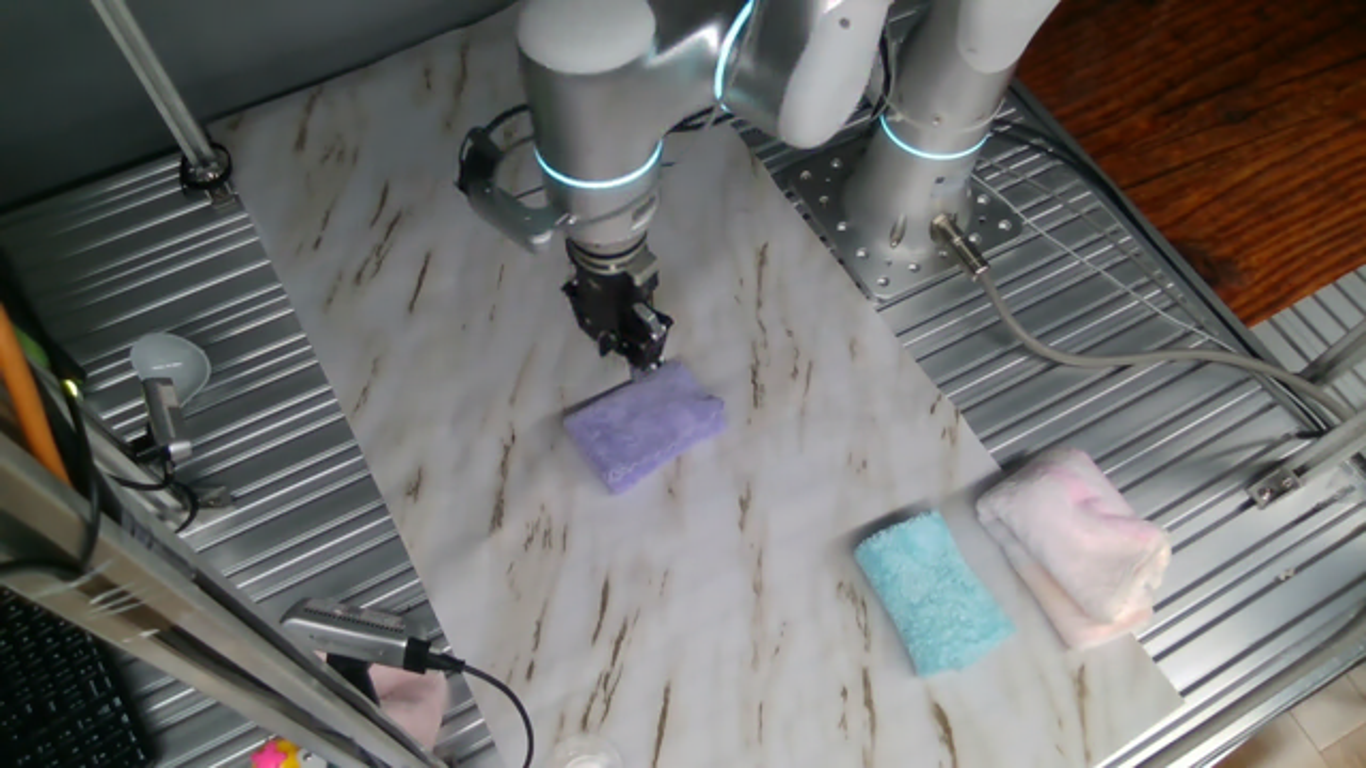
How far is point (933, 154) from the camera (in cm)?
107.9
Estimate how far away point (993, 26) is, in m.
0.907
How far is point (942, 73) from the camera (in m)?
0.984
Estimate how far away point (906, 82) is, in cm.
102.8
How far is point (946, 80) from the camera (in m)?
0.987
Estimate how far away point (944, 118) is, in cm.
103.0
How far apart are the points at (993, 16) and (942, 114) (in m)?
0.143
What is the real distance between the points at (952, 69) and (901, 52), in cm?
7.6
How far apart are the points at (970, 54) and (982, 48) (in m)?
0.015
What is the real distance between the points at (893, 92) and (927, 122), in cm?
5.2
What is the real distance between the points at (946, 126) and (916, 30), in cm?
10.6
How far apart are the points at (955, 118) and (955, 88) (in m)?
0.042
